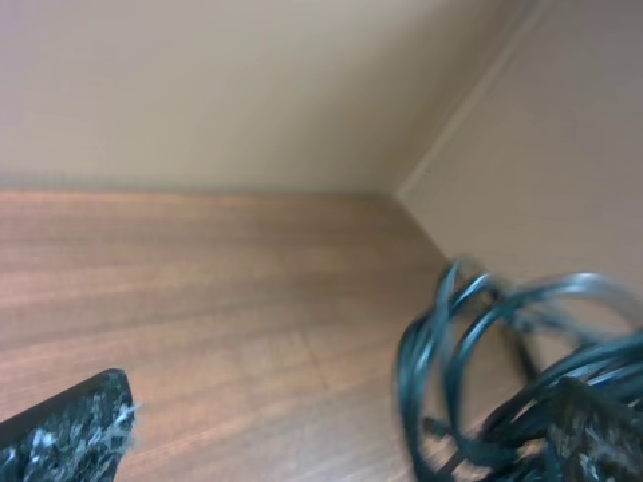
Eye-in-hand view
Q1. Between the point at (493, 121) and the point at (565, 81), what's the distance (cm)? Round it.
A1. About 15 centimeters.

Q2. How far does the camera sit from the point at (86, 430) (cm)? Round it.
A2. About 8 centimeters from the camera.

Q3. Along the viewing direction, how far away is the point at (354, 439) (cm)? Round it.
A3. Estimated at 53 centimeters.

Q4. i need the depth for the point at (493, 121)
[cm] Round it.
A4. Maybe 90 centimeters.

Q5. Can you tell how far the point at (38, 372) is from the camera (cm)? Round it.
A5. 43 centimeters, roughly.

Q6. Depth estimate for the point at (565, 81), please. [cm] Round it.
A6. Depth: 79 centimeters.

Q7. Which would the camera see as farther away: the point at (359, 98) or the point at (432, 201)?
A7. The point at (432, 201) is further away.

